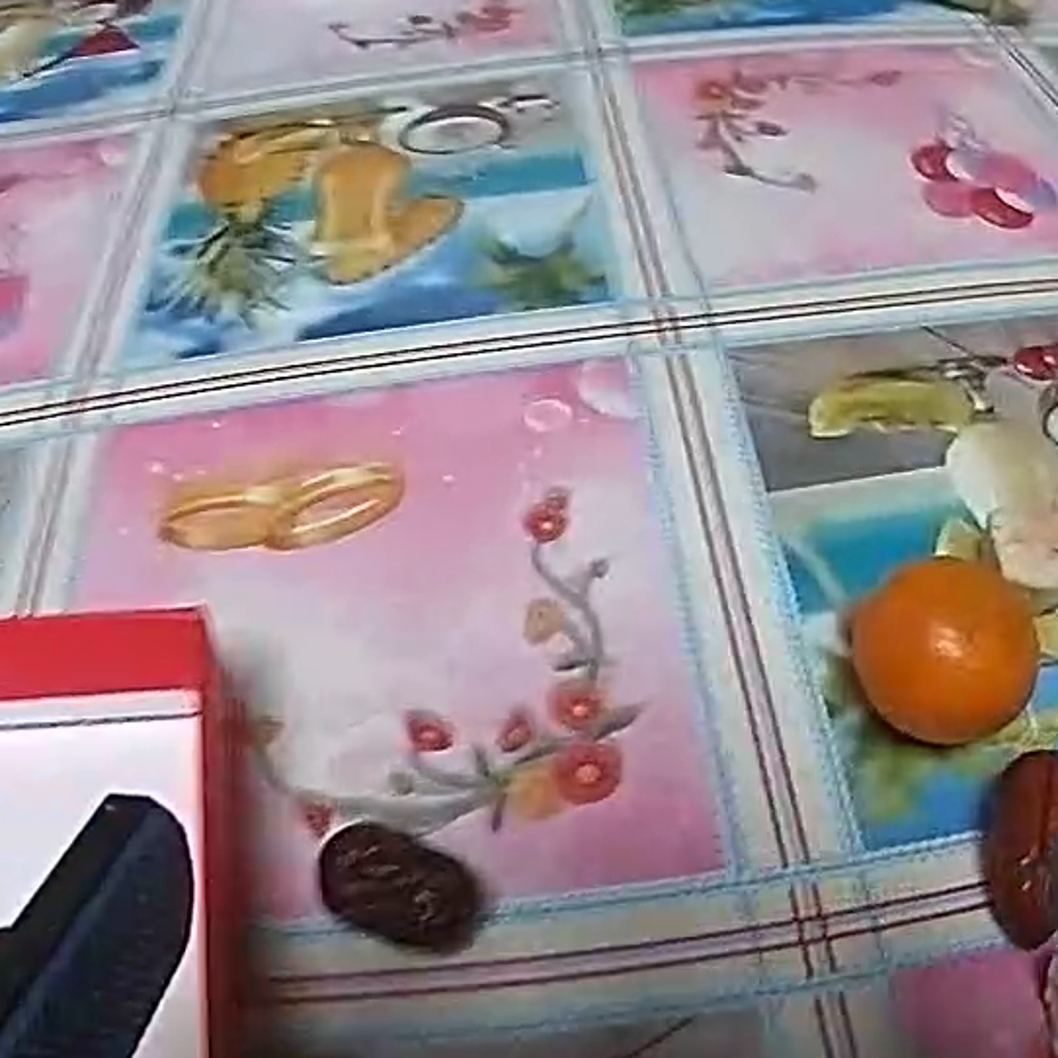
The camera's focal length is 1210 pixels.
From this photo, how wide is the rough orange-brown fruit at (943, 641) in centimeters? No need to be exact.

It measures about 3 centimeters.

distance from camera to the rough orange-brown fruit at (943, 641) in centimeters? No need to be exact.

19 centimeters from the camera.

